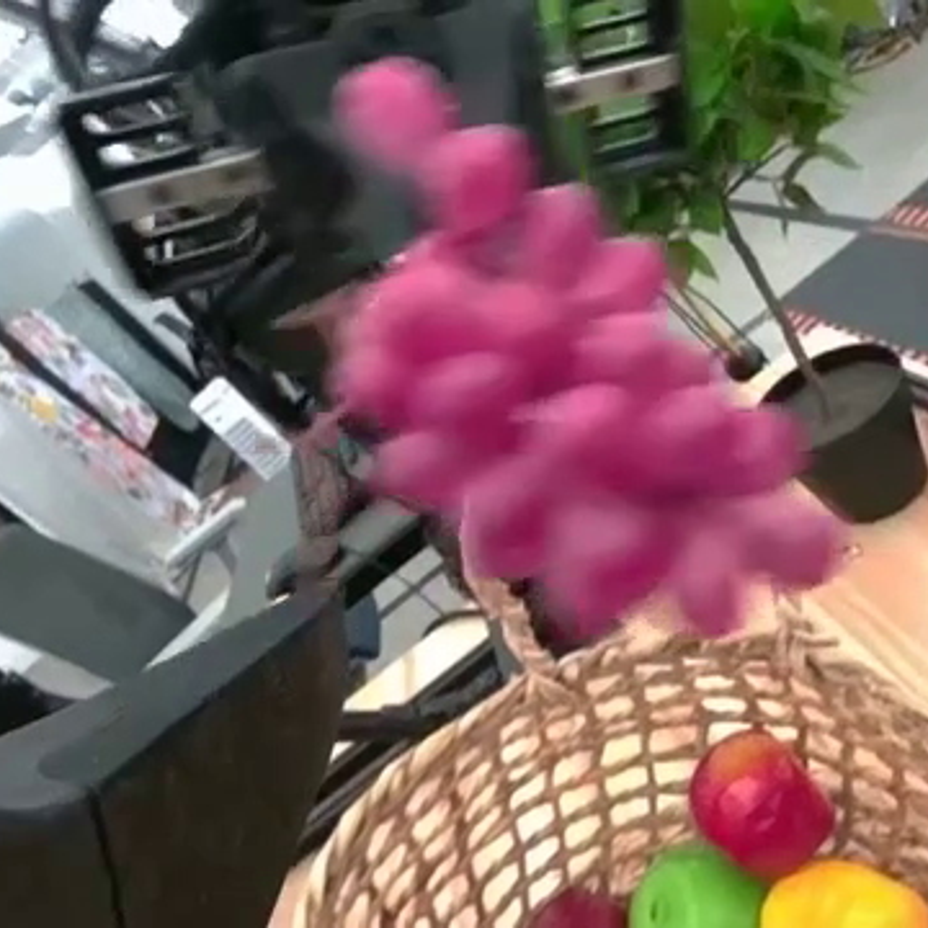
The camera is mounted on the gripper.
<question>Determine whether the red apple seen at (766,815) is narrower than 13 centimetres. Return a boolean.</question>
<answer>true</answer>
<question>Please report the distance between the lens and the red apple seen at (766,815).</question>
<answer>roughly 36.8 centimetres</answer>
